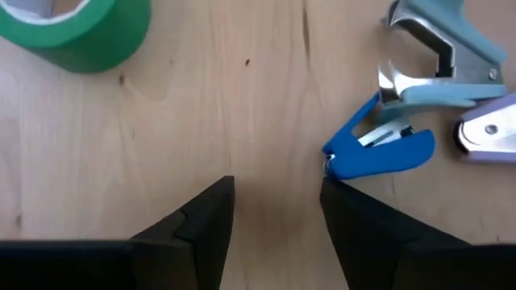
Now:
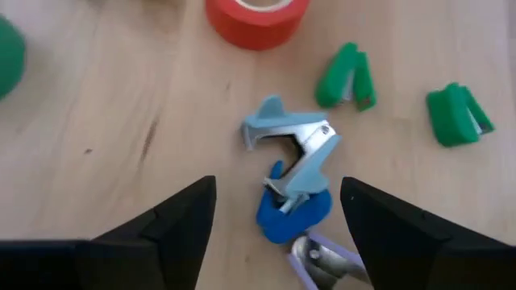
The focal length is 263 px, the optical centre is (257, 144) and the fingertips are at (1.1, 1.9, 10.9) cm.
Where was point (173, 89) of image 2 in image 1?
out of view
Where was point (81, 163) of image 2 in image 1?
[246, 77]
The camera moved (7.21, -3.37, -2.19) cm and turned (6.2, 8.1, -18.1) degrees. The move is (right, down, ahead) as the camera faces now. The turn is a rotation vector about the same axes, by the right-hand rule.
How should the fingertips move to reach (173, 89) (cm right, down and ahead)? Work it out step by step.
Same point in image 1: out of view, so can't triangulate
Estimated depth ≈ 14.9 cm
Right of the camera = (x - centre x) · depth / focal length = (173 - 257) · 14.9 / 263 = -4.8 cm
Down from the camera = (y - centre y) · depth / focal length = (89 - 144) · 14.9 / 263 = -3.1 cm
Offset = (right, down, depth) - fingertips = (-4.8, -3.1, 14.9) - (1.1, 1.9, 10.9) = (-5.9, -5.0, 4.0) cm
Between the fingers? no
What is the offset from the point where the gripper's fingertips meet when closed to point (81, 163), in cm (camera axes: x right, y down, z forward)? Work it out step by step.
Same point in image 1: (246, 77)
Lens distortion: small
Without the rotation = (246, 77) rotated by (-6.2, -8.1, 18.1) degrees = (226, 100)
Parallax in x = 226 - 81 = 145 px
Pixels from centre = 226 - 257 = -31 px
Depth = (focal length · move right - pixels from centre · move ahead) / parallax = (263 · 7.21 - (-31) · (-2.19)) / 145 = (1896.23 - 67.89) / 145 = 1828.34 / 145 = 12.6 cm
Right of the camera = (x - centre x) · depth / focal length = (81 - 257) · 12.6 / 263 = -8.4 cm
Down from the camera = (y - centre y) · depth / focal length = (163 - 144) · 12.6 / 263 = 0.9 cm
Offset = (right, down, depth) - fingertips = (-8.4, 0.9, 12.6) - (1.1, 1.9, 10.9) = (-9.5, -1.0, 1.7) cm
Between the fingers? no
